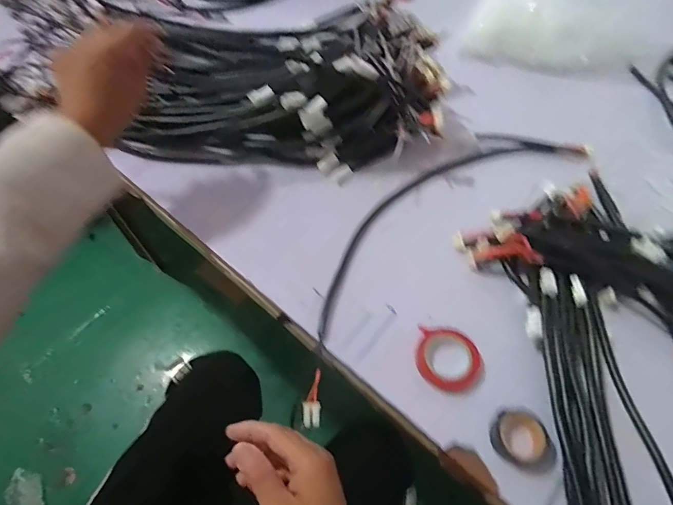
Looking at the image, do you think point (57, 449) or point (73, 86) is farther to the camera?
point (57, 449)

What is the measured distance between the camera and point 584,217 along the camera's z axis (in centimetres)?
45.4

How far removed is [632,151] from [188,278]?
1.14 meters

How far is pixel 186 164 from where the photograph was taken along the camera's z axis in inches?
20.25

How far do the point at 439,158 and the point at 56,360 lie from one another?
123.2 centimetres

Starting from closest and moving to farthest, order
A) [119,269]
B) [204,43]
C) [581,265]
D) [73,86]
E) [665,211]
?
[73,86], [581,265], [665,211], [204,43], [119,269]

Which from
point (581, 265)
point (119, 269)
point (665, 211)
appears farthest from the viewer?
point (119, 269)

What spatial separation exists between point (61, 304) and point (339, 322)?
1.13 m

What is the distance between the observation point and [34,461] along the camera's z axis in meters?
1.02

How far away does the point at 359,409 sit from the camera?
66.4cm

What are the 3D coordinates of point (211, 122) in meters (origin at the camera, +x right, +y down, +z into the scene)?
(-0.159, -0.164, 0.511)

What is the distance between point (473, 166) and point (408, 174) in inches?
3.57

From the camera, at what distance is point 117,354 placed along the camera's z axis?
1213 millimetres

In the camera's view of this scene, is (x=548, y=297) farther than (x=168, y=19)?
No

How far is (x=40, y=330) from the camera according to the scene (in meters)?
1.17

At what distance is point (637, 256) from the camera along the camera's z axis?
1.394ft

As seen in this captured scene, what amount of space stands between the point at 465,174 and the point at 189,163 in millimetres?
357

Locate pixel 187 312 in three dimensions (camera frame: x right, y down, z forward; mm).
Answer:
(-469, 188, 1260)

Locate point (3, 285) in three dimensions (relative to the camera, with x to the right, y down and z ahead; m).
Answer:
(-0.270, 0.027, 0.324)

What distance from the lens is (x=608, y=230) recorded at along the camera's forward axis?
44.3 centimetres

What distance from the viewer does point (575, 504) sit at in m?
0.32

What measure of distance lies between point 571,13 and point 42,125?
70.0 cm

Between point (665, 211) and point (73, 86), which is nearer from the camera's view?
point (73, 86)
